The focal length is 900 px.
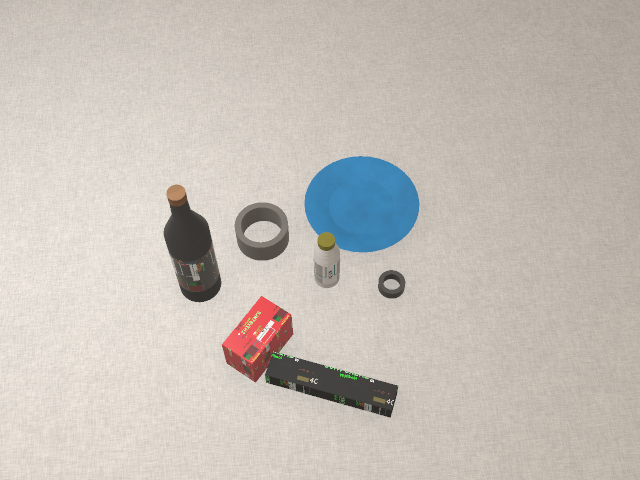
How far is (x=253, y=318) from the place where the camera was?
1532 millimetres

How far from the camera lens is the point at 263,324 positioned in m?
1.526

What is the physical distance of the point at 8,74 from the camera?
192.5cm

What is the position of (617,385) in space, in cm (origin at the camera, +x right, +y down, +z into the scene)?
(51.0, 24.9, 154.6)

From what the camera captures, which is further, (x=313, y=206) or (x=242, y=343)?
(x=313, y=206)

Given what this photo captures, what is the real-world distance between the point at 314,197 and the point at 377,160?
15.0 centimetres

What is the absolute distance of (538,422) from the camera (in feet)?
4.969

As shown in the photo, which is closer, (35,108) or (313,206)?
(313,206)

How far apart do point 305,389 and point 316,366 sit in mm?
43

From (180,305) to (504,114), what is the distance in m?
0.765

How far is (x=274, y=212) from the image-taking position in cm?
168.6

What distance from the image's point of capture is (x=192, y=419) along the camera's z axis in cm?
152.6

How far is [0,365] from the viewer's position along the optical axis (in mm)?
1582

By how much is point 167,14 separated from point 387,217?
715 mm

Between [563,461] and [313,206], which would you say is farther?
[313,206]

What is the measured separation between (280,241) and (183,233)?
244 mm

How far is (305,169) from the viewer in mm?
1787

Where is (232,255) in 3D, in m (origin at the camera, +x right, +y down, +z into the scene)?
(-0.164, 0.029, 1.689)

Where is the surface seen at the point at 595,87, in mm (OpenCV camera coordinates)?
(575, -318, 1884)

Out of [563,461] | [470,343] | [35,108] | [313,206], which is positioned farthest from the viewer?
[35,108]

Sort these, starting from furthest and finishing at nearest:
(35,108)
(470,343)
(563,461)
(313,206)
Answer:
(35,108)
(313,206)
(470,343)
(563,461)

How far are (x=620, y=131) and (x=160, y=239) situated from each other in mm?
942

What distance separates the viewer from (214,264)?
1.575 m
